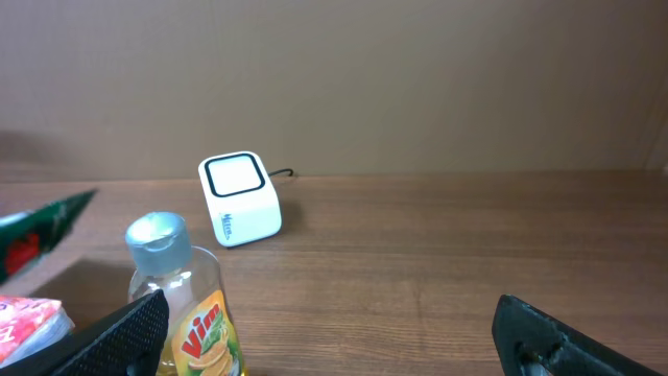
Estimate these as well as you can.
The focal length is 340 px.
Distance from the fingertips to the bottle at <177, 265>: 5.0 inches.
